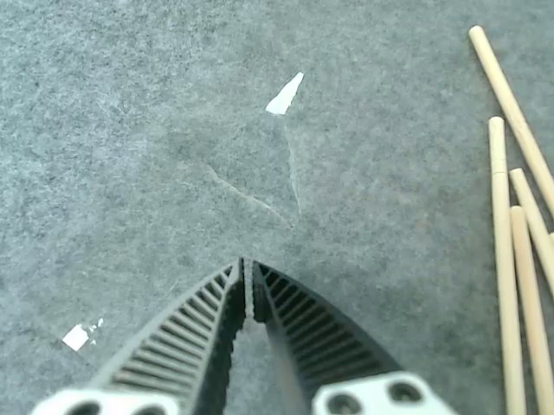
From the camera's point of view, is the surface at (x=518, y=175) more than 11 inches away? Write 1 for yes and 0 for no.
0
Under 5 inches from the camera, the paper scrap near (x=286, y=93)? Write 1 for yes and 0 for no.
0
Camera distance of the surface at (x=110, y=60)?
7.4 inches
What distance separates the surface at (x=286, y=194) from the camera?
6.5 inches
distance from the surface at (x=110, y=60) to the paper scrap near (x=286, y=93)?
3.4 inches
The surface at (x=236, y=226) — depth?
6.4 inches
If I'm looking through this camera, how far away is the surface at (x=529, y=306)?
5.7 inches
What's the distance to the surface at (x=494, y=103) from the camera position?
6.8 inches
